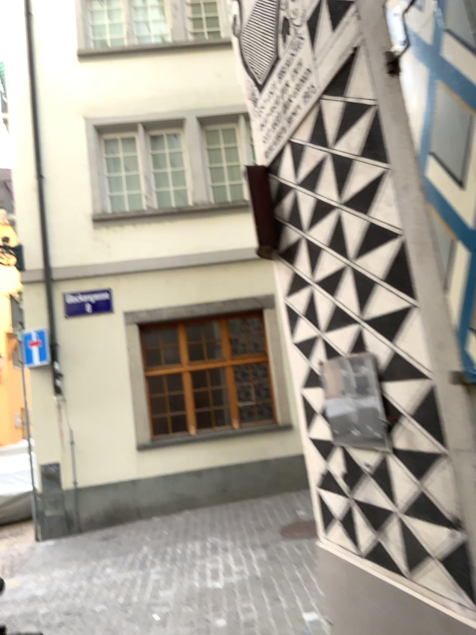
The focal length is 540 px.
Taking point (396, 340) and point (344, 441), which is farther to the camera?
point (344, 441)

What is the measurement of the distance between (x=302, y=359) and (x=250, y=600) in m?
2.30

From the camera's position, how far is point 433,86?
172 centimetres

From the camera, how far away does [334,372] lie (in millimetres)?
2590

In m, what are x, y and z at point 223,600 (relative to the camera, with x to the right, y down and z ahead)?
(-0.13, 2.25, 4.25)

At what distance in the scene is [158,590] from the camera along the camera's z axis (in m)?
4.66

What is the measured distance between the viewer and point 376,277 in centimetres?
217

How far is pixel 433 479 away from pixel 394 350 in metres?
0.49

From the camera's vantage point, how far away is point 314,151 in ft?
8.50

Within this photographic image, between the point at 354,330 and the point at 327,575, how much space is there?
1.38 m

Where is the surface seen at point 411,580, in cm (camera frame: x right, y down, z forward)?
(68, 105, 212)

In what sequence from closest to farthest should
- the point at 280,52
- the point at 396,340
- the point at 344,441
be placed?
the point at 396,340 → the point at 344,441 → the point at 280,52

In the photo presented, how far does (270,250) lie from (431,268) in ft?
4.52

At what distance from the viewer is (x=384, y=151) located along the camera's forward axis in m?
2.04

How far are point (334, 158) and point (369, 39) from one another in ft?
1.65

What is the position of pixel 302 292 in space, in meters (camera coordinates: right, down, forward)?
(0.34, -0.12, 2.88)

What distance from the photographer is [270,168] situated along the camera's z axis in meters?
3.11

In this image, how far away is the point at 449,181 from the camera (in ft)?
5.55

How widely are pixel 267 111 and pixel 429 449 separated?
81.1 inches

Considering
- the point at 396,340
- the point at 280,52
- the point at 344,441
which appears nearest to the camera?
the point at 396,340

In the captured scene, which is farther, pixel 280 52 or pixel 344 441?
pixel 280 52

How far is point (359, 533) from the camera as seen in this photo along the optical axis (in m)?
2.49

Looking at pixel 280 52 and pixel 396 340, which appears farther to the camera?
pixel 280 52
